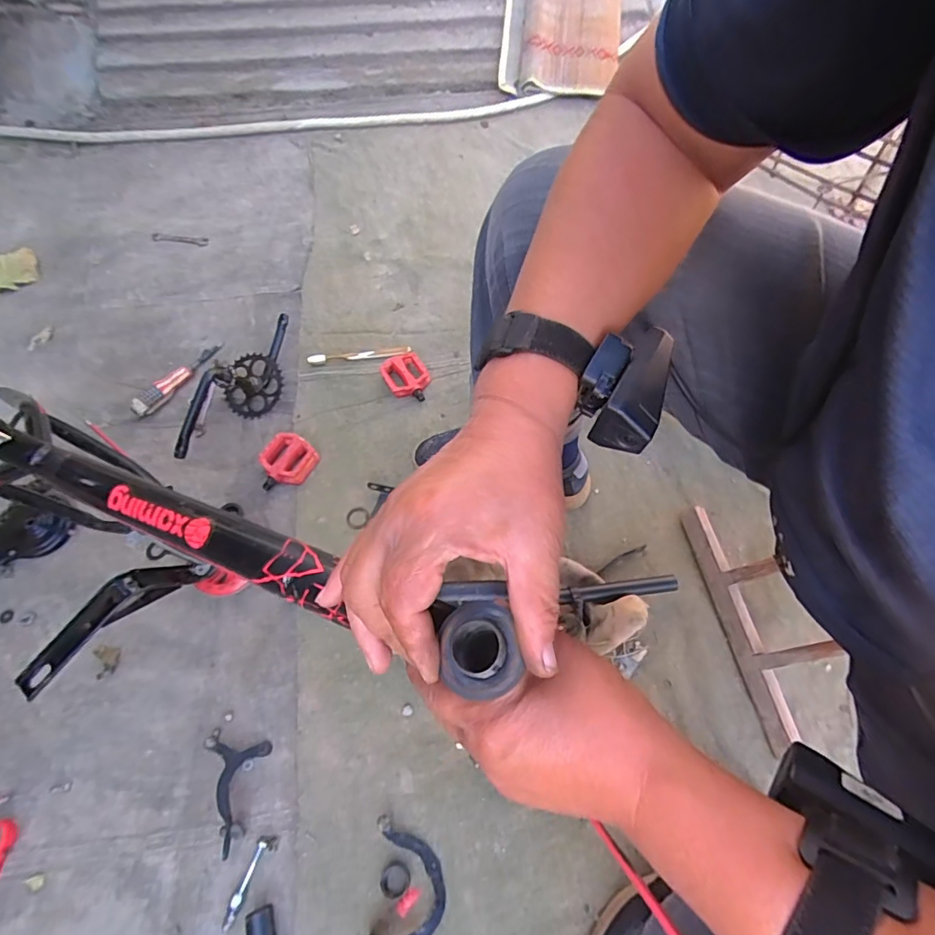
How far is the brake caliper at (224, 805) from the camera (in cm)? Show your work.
Edges: (265, 740), (221, 860)
Physical size ≈ 14.8 cm
Size in pixels = √((265 − 221)² + (860 − 740)²) = 128 px
Focal length ≈ 510 px
Depth = focal length × physical size / size in pixels = 510 × 14.8 / 128 = 59.0 cm
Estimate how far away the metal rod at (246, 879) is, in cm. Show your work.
Edges: (272, 836), (221, 929)
Physical size ≈ 11.7 cm
Size in pixels = √((272 − 221)² + (929 − 836)²) = 106 px
Depth = focal length × physical size / size in pixels = 510 × 11.7 / 106 = 56.3 cm
